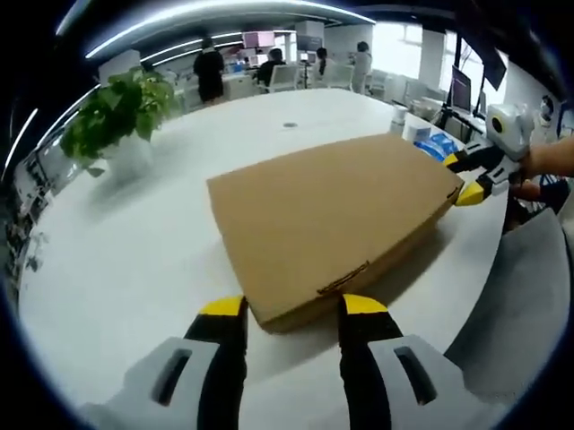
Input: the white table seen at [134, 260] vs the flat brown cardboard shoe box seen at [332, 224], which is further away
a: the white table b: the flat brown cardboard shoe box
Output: a
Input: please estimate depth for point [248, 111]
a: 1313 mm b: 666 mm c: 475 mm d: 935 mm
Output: b
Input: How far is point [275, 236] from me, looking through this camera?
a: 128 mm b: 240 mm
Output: a
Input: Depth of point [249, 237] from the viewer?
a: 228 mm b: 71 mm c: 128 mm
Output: c
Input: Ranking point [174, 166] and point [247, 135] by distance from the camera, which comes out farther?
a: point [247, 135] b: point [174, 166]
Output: a
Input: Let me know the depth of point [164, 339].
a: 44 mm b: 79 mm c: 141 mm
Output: c
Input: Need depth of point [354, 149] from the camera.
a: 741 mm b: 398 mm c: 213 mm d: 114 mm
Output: c
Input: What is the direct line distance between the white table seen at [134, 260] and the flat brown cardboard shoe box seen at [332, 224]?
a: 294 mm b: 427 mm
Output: a
